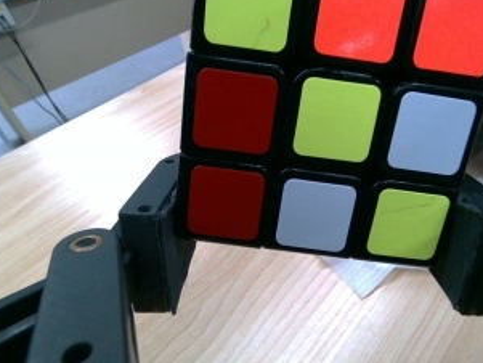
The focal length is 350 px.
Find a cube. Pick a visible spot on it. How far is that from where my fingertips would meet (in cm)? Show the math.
Where the fingertips would meet: at (295, 176), depth: about 11.2 cm
Cube: at (334, 114), depth: about 7.4 cm
Forward = object depth - fingertip depth = 7.4 - 11.2 = -3.8 cm
Right of the fingertips: about 0.5 cm
Down from the fingertips: about -1.4 cm
Straight-line distance = sqrt(forward^2 + right^2 + down^2) = sqrt((-3.8)^2 + 0.5^2 + (-1.4)^2) = 4.1 cm
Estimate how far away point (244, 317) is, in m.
0.206
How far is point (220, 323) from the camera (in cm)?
20.5
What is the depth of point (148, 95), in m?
0.462
